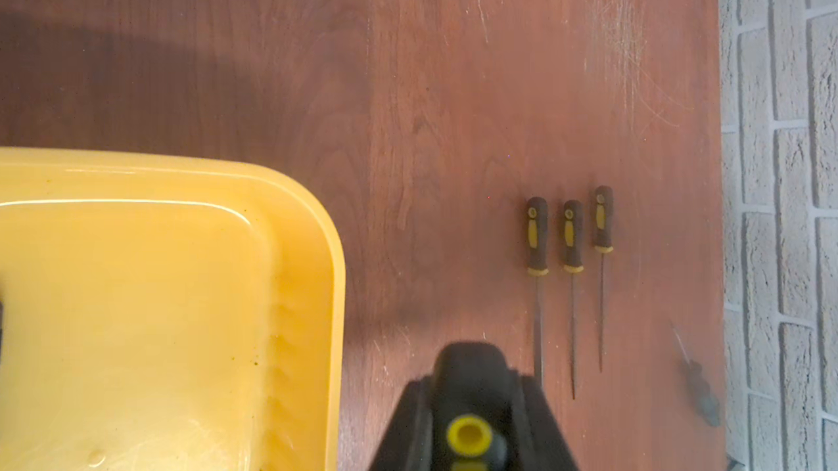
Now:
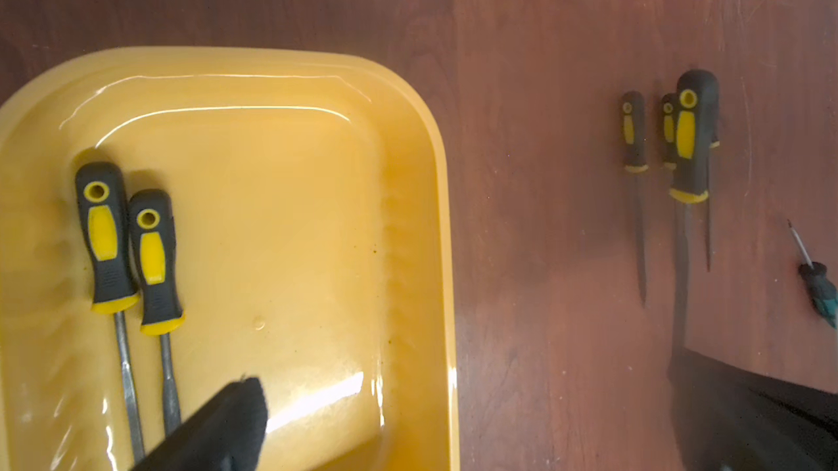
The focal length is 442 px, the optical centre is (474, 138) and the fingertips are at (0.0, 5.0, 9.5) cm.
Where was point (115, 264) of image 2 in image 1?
out of view
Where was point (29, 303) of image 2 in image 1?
out of view
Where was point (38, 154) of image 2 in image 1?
out of view
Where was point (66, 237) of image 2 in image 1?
out of view
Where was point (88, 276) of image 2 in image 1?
out of view
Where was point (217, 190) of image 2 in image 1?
[70, 294]
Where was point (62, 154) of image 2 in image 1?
out of view
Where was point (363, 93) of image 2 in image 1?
[263, 196]
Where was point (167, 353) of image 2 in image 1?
out of view
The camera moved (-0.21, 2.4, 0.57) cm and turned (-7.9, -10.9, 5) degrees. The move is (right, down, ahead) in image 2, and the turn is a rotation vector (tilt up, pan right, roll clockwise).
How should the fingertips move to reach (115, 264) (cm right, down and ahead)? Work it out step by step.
Same point in image 1: out of view, so can't triangulate
Depth by eye: about 19.2 cm
Right of the camera: about -15.7 cm
Down from the camera: about 5.1 cm
From the fingertips = (right, down, depth) - fingertips = (-15.7, 5.1, 19.2) - (0.0, 5.0, 9.5) = (-15.7, 0.1, 9.7) cm
Between the fingers? no
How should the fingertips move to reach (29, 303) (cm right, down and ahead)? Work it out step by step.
Same point in image 1: out of view, so can't triangulate
Depth by eye: about 15.7 cm
Right of the camera: about -15.9 cm
Down from the camera: about 5.5 cm
From the fingertips = (right, down, depth) - fingertips = (-15.9, 5.5, 15.7) - (0.0, 5.0, 9.5) = (-15.9, 0.5, 6.2) cm
Between the fingers? no
